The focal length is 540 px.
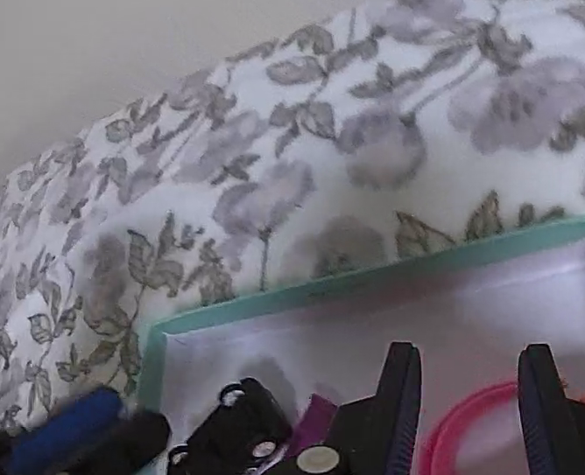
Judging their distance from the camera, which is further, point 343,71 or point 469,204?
point 343,71

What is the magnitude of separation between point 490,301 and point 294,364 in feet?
0.320

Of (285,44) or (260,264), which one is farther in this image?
(285,44)

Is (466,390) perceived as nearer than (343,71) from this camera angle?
Yes

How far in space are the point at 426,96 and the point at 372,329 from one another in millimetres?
134

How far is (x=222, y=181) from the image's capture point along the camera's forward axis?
0.353 meters

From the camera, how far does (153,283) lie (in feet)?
1.151

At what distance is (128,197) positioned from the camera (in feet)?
1.401

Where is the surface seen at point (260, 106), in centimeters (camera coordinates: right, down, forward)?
(-2.5, -9.0, 37.2)

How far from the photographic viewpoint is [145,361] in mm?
276

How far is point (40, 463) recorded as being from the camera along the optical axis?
0.173m

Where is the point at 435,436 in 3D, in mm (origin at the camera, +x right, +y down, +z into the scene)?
(48, 73, 181)

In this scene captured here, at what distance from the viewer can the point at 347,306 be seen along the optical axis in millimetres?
239

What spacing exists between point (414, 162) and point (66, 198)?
37.9 cm

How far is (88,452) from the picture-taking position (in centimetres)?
16.1

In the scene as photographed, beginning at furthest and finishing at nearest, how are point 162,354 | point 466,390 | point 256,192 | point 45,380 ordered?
point 45,380 → point 256,192 → point 162,354 → point 466,390

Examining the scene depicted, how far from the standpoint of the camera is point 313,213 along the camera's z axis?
29.3 cm

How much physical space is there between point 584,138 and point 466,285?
89 millimetres

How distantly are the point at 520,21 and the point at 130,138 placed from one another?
348mm

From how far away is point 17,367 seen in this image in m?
0.432

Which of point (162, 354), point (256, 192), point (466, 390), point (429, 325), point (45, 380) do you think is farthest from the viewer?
point (45, 380)

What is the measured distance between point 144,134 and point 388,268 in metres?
0.319

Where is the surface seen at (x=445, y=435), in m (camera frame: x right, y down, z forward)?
(0.052, 0.073, 0.181)
